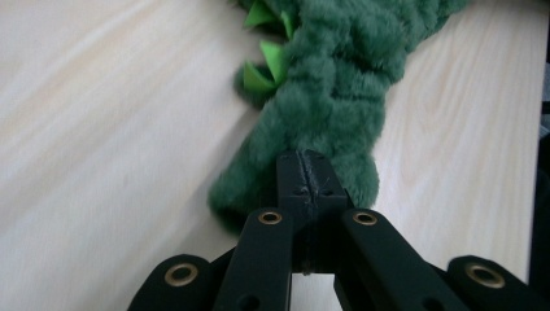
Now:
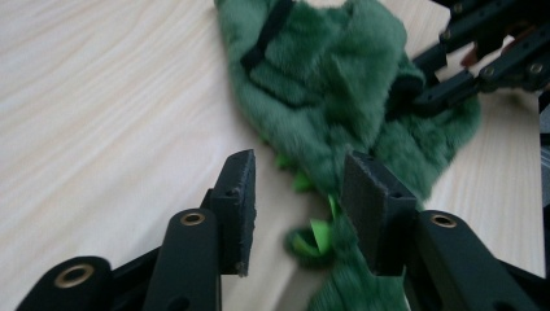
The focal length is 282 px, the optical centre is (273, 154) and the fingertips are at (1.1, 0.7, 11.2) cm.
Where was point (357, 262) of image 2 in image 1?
[308, 76]
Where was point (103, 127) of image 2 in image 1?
out of view
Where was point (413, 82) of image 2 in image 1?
out of view
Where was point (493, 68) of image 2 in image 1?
out of view
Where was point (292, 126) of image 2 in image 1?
out of view
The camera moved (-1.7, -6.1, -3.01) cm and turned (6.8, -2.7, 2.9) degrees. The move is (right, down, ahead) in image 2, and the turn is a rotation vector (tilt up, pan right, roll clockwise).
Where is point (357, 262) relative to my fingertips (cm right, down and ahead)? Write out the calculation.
In image 1: (308, 76)
Lens distortion: small
With the camera's turn undone = (308, 76) rotated by (-6.8, 2.7, -2.9) degrees = (317, 109)
Shift in y = 109 - 262 = -153 px
Pixels from centre = 109 - 154 = -45 px
Depth = (focal length * move down - pixels from centre * move ahead) / shift = (282 * (-6.1) - (-45) * (-3.01)) / (-153) = (-1720.2 - 135.45) / (-153) = -1855.65 / (-153) = 12.1 cm
Right of the camera = (x - centre x) * depth / focal length = (357 - 273) * 12.1 / 282 = 3.6 cm
Down from the camera = (y - centre y) * depth / focal length = (262 - 154) * 12.1 / 282 = 4.6 cm
Offset = (right, down, depth) - fingertips = (3.6, 4.6, 12.1) - (1.1, 0.7, 11.2) = (2.5, 3.9, 0.9) cm
Between the fingers? no
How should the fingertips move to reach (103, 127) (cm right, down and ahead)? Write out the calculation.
In image 1: out of view, so can't triangulate
Estimated depth ≈ 18.4 cm
Right of the camera = (x - centre x) * depth / focal length = (103 - 273) * 18.4 / 282 = -11.1 cm
Down from the camera = (y - centre y) * depth / focal length = (127 - 154) * 18.4 / 282 = -1.8 cm
Offset = (right, down, depth) - fingertips = (-11.1, -1.8, 18.4) - (1.1, 0.7, 11.2) = (-12.2, -2.5, 7.2) cm
Between the fingers? no
